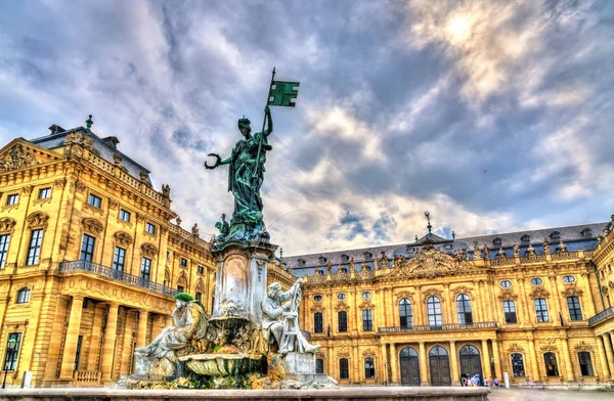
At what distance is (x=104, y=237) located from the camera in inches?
1133

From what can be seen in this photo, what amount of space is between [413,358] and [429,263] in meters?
11.3

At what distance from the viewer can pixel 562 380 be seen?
45750 millimetres

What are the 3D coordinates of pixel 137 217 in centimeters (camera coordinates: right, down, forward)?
(-1242, 124, 3234)

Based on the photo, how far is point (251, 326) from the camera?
457 inches

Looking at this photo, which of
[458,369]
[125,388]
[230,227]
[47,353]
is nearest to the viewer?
[125,388]

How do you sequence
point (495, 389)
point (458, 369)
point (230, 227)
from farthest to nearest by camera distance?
point (458, 369), point (495, 389), point (230, 227)

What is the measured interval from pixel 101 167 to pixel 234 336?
72.6 feet

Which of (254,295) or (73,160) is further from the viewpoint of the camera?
(73,160)

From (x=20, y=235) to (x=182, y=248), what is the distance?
43.7ft

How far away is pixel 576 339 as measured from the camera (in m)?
46.9

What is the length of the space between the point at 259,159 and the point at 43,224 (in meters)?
18.8

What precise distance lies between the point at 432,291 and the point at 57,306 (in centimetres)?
4122

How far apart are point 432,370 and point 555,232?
23.1 metres

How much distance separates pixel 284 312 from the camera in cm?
1165

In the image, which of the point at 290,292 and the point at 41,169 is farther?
the point at 41,169

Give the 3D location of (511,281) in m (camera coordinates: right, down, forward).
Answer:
(23.66, 9.43, 51.12)

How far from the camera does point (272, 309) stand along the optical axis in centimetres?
1162

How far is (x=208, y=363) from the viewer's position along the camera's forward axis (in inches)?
411

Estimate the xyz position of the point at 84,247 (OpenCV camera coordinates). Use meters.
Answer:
(-13.82, 2.89, 27.39)

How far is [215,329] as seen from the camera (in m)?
11.7

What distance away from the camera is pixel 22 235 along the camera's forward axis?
2658 centimetres

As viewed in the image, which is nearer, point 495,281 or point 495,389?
point 495,389
